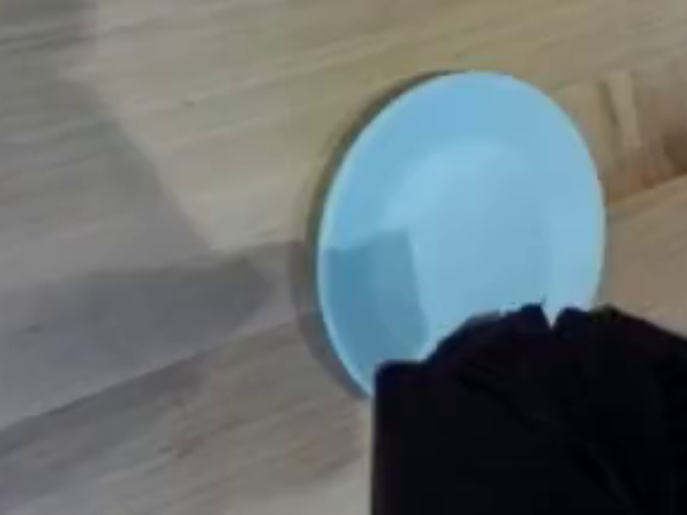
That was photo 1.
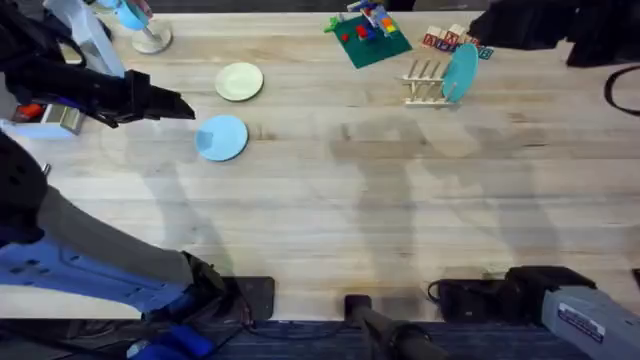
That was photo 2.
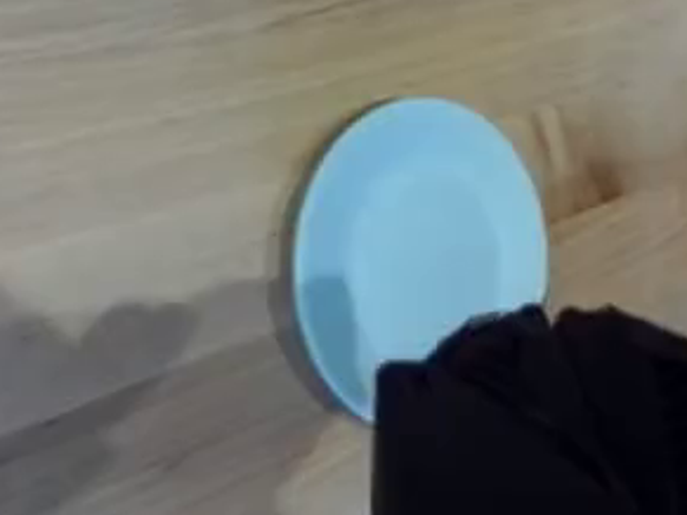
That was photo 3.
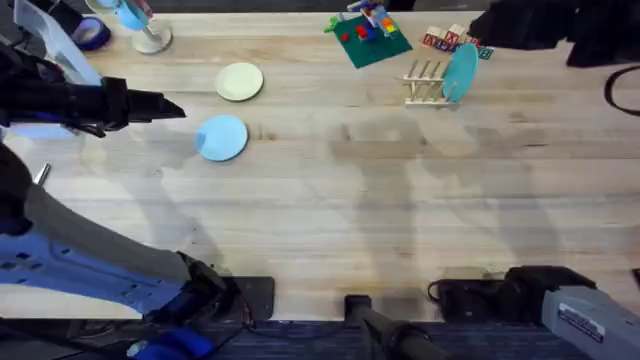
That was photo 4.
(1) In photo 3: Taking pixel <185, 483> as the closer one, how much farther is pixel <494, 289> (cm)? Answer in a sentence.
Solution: I'd say 6.8 centimeters.
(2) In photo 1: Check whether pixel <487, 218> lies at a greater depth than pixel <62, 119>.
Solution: Yes.
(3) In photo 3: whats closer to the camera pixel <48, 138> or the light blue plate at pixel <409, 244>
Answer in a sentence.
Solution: The nearer one is pixel <48, 138>.
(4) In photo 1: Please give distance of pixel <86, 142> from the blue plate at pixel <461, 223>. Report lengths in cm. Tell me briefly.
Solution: About 12.2 centimeters, straight-line.
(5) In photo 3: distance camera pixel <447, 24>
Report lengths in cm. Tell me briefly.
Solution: 31.2 centimeters from the camera.
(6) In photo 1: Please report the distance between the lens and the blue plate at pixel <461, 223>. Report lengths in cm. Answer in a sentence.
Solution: I'd say 28.2 centimeters.
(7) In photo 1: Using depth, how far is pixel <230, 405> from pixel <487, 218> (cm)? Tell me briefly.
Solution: About 10.4 centimeters apart.
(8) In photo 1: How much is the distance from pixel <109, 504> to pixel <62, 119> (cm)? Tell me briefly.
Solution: roughly 10.7 centimeters
